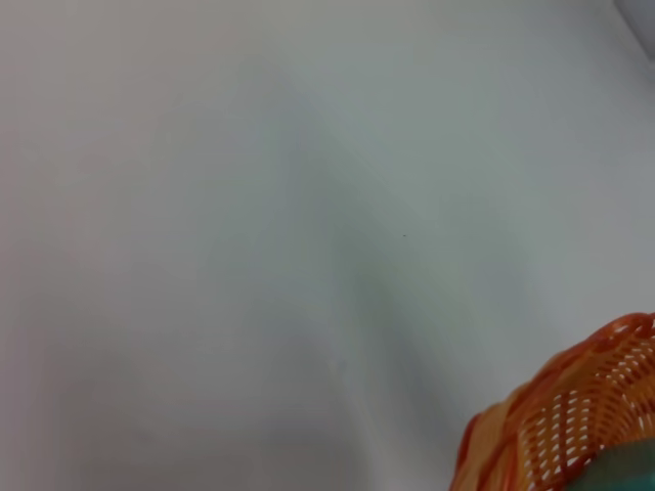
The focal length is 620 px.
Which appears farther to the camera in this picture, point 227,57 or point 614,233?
point 614,233

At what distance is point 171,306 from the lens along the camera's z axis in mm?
308

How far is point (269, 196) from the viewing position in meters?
0.35

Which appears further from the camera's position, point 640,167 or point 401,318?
point 640,167

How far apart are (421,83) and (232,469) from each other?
10.35 inches

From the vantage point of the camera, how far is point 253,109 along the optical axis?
35.6 cm

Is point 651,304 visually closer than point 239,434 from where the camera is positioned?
No

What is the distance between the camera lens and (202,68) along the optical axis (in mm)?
351

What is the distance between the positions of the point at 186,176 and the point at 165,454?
13.9cm

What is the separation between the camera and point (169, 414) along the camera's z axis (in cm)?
29.4

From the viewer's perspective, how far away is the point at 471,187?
40.3 centimetres

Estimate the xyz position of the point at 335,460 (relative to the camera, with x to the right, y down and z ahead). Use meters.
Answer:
(0.004, 0.106, 0.320)

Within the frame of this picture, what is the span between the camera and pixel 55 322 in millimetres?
285

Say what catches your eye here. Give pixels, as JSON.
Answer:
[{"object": "basket", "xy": [573, 409]}]

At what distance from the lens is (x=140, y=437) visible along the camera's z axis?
286 mm

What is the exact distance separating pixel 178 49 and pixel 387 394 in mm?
222

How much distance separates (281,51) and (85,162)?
134mm

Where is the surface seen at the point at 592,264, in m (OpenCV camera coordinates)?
(0.178, 0.008, 0.424)
